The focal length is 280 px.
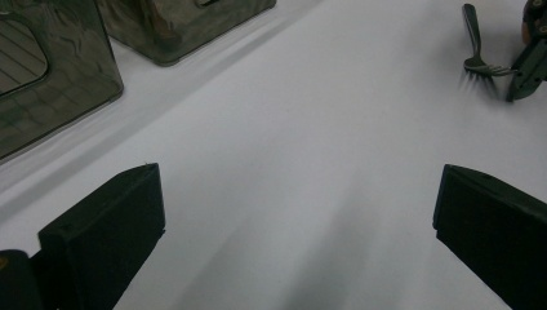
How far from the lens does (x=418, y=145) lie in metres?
0.190

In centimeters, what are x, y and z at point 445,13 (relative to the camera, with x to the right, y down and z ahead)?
(20.6, -17.0, 33.3)

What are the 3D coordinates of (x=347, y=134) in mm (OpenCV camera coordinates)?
(49, -14, 187)

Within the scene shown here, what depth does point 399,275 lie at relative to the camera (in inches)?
5.26

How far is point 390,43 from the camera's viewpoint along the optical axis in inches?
10.74

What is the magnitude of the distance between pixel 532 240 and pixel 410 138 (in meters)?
0.141

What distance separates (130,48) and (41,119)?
92 mm

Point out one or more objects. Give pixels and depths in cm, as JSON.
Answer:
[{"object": "fork", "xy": [479, 48], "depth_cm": 28.3}]

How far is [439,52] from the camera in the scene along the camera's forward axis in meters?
0.273

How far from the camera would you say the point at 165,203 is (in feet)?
0.461

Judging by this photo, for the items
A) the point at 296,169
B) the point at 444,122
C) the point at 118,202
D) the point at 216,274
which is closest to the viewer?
the point at 118,202

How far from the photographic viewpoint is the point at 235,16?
231 millimetres

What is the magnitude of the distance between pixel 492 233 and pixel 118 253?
0.090 meters

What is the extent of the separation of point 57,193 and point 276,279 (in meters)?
0.115

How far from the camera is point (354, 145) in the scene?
0.183 meters

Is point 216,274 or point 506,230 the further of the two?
point 216,274

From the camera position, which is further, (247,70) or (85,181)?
(247,70)

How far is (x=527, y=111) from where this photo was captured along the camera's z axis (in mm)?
230
